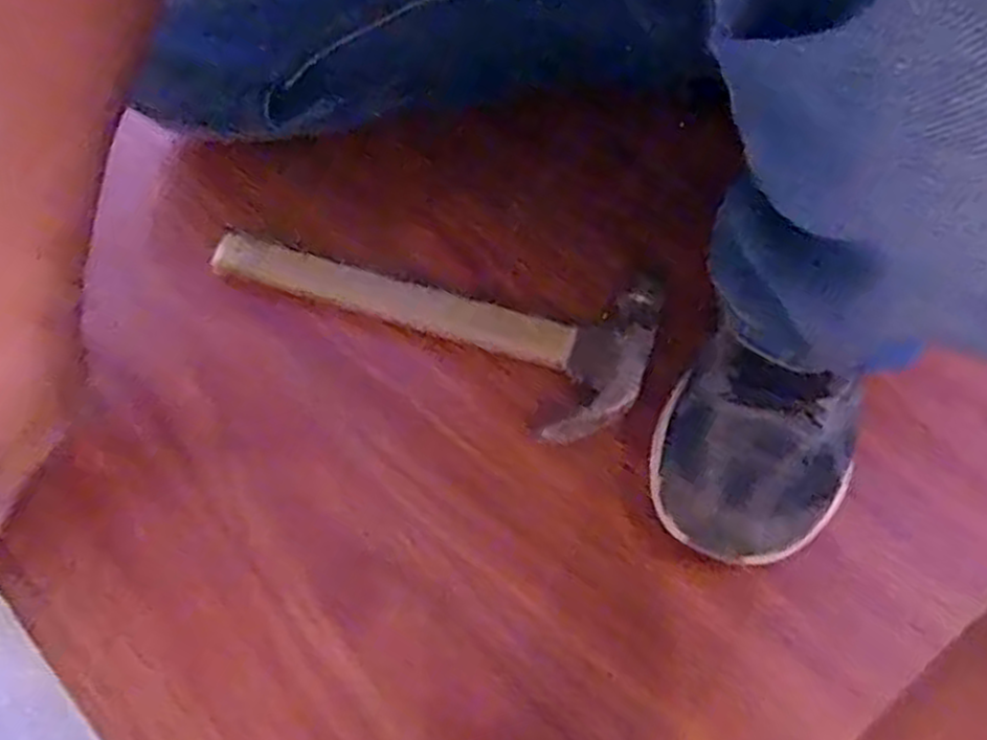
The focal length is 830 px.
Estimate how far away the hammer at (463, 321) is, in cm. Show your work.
Edges: (211, 267), (661, 315)
True size across the view: about 29.3 cm
Size in pixels = sqrt((661 - 211)^2 + (315 - 267)^2) = 453 px
Distance from the camera = focal length * true size / size in pixels = 830 * 29.3 / 453 = 53.7 cm
